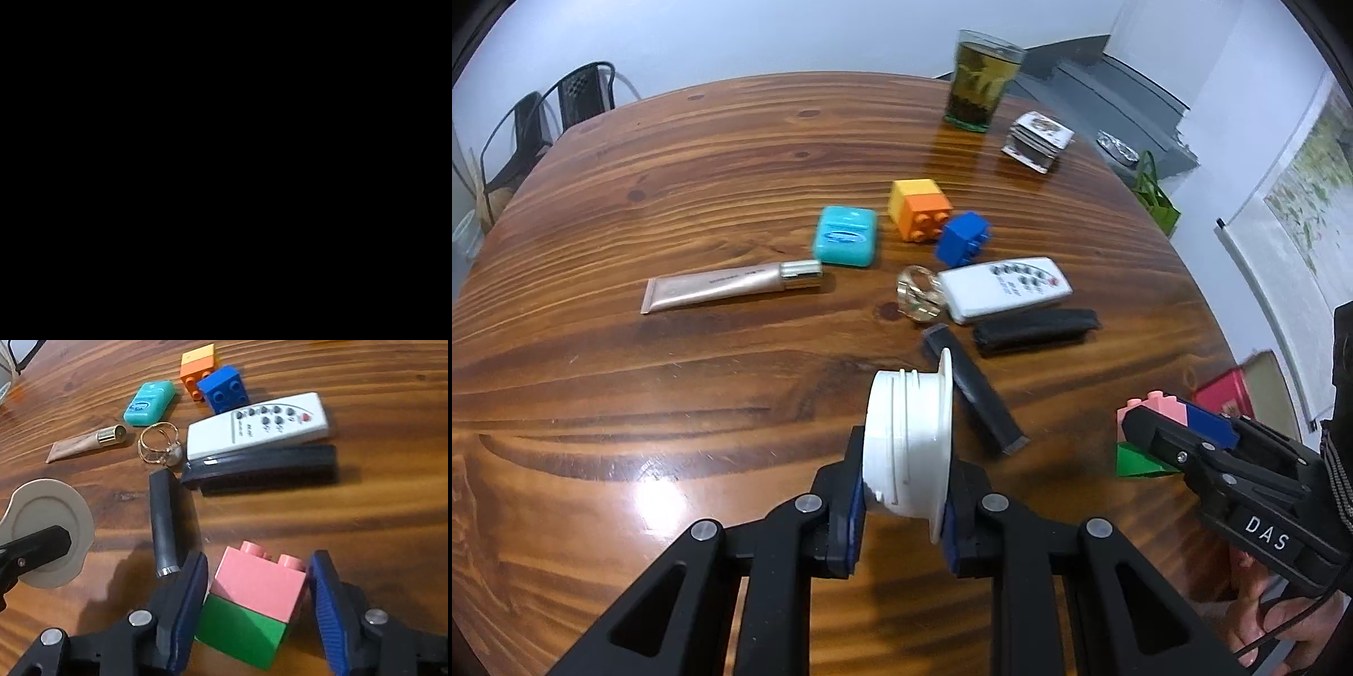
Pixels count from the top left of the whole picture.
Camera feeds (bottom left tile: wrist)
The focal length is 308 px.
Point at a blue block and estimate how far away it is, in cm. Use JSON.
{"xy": [224, 389], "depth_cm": 23.3}
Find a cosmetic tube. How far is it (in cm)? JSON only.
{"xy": [88, 444], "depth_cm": 27.3}
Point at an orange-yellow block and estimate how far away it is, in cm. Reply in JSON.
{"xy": [198, 367], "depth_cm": 25.0}
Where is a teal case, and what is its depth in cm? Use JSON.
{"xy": [149, 403], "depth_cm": 26.7}
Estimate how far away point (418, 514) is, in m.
0.168
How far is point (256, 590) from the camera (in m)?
0.102
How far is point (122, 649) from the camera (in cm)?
6.3
